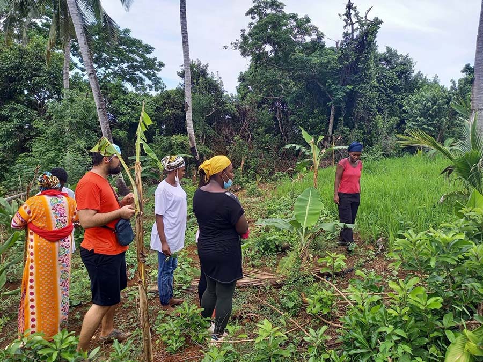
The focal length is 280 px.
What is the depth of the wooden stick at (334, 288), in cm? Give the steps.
Edges: (313, 273), (353, 305)
True span ≈ 44.3 cm
Span in pixels = √((353 − 313)² + (305 − 273)²) = 51 px
Depth = focal length × true span ÷ span in pixels = 280 × 44.3 ÷ 51 = 243.2 cm
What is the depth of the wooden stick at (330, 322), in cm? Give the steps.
Edges: (315, 316), (343, 328)
True span ≈ 24.8 cm
Span in pixels = √((343 − 315)² + (328 − 316)²) = 30 px
Depth = focal length × true span ÷ span in pixels = 280 × 24.8 ÷ 30 = 231.5 cm
